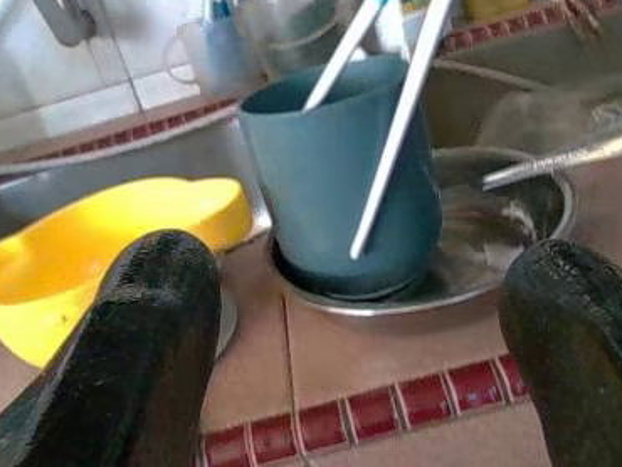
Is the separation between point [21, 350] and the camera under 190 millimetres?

no

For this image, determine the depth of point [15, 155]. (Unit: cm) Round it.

approximately 74 centimetres

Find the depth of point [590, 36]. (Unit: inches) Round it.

approximately 27 inches

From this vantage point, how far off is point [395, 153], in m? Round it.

approximately 0.26 metres

